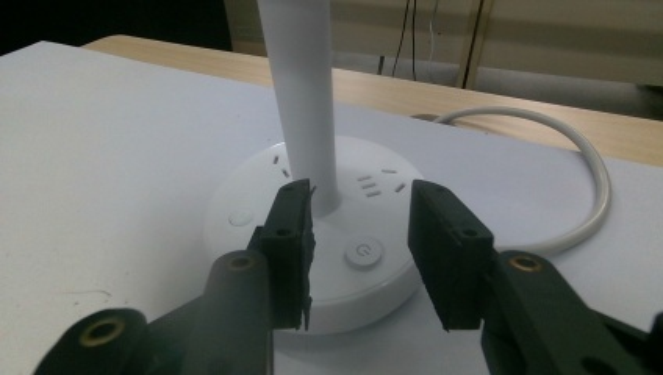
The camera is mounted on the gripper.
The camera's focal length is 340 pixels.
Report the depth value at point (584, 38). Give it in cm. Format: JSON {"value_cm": 111.9}
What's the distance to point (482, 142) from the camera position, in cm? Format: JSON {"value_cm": 24.5}
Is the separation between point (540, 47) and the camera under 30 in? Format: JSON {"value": false}
